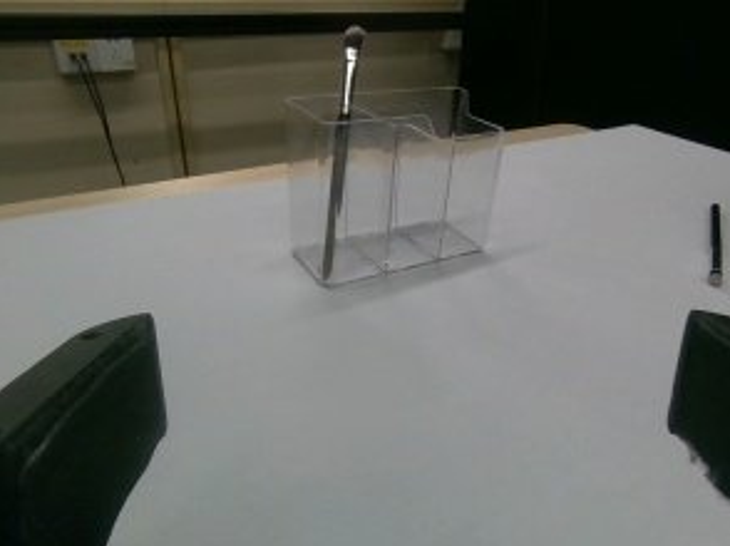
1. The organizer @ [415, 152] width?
131 millimeters
